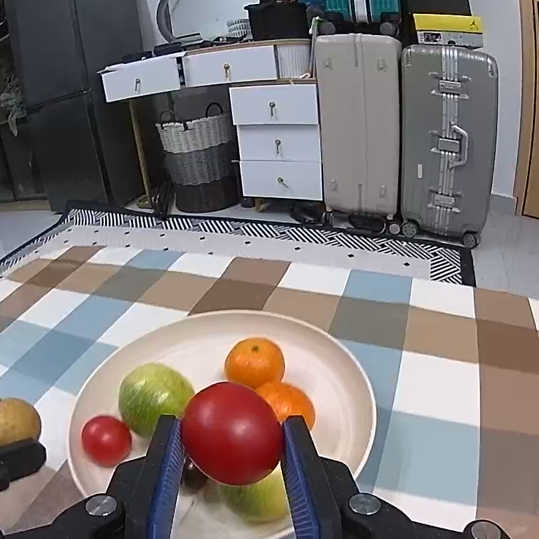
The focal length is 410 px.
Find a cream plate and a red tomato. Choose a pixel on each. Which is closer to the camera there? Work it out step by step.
Cream plate: at (194, 344), depth ≈ 32.4 cm
Red tomato: at (230, 431), depth ≈ 11.0 cm
Comparison: 11.0 < 32.4
Closer: red tomato
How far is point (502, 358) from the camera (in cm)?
27.9
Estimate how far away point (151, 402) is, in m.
0.231
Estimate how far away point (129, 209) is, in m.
1.911
